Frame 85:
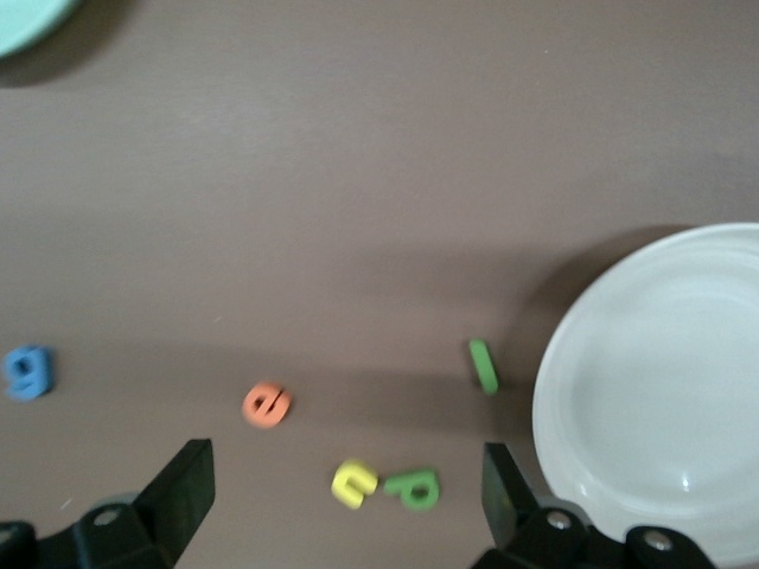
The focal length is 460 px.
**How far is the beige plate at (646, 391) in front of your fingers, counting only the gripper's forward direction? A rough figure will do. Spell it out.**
four inches

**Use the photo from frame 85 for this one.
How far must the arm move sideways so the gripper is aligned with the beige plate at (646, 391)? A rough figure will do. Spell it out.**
seven inches to the right

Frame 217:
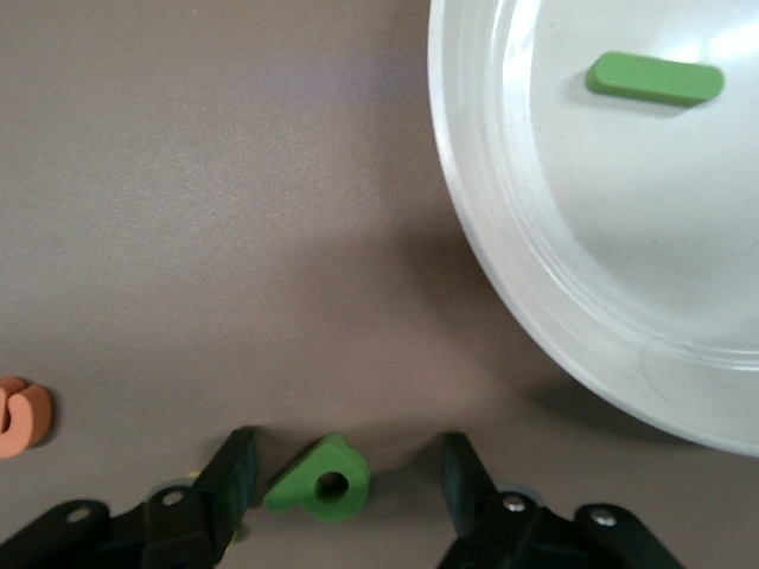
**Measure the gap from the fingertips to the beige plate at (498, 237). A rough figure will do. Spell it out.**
four inches

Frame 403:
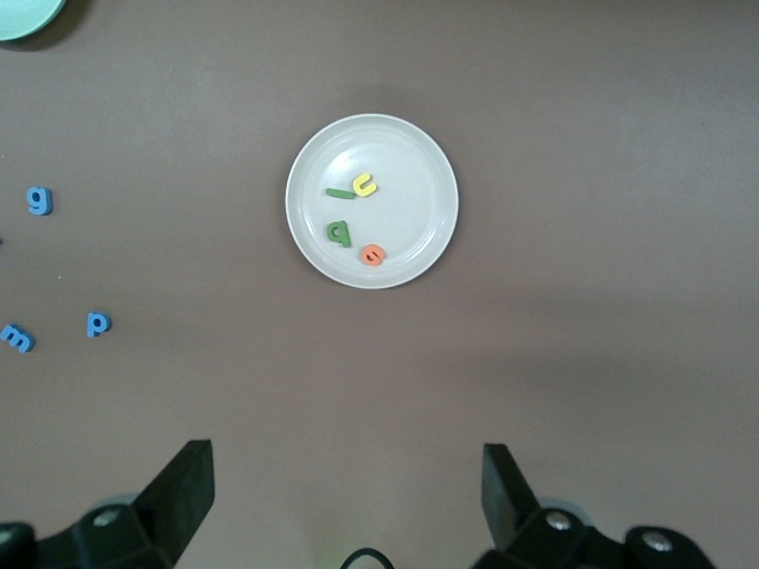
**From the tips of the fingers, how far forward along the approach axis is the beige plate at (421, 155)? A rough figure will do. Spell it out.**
fifteen inches

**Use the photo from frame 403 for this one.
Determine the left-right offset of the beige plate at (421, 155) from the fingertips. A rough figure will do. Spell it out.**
two inches to the right

